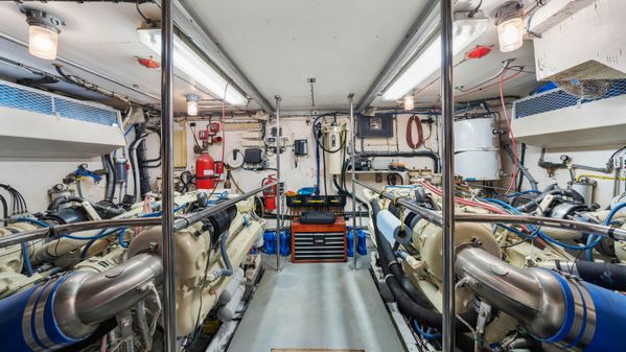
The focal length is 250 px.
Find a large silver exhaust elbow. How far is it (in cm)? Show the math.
Pixel: (514, 290)
Endpoints: (457, 255), (563, 319)
Size in pixels = sqrt((563 - 457)^2 + (319 - 255)^2) = 124 px
Physical size: about 39.7 cm
Distance = focal length * physical size / size in pixels = 250 * 39.7 / 124 = 80.0 cm
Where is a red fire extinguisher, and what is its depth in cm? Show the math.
Pixel: (270, 192)
Endpoints: (270, 174), (270, 210)
Size in pixels = 210 - 174 = 36 px
Physical size: about 41.0 cm
Distance = focal length * physical size / size in pixels = 250 * 41.0 / 36 = 284.7 cm
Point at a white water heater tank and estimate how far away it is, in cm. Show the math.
Pixel: (477, 149)
Endpoints: (472, 119), (481, 180)
Size in pixels = sqrt((481 - 472)^2 + (180 - 119)^2) = 62 px
Physical size: about 61.4 cm
Distance = focal length * physical size / size in pixels = 250 * 61.4 / 62 = 247.6 cm
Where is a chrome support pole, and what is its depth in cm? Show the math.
Pixel: (352, 177)
Endpoints: (350, 93), (354, 268)
Size in pixels = sqrt((354 - 350)^2 + (268 - 93)^2) = 175 px
Physical size: about 164.1 cm
Distance = focal length * physical size / size in pixels = 250 * 164.1 / 175 = 234.4 cm
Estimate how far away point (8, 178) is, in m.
1.955
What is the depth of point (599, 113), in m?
1.679
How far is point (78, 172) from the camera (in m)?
2.335
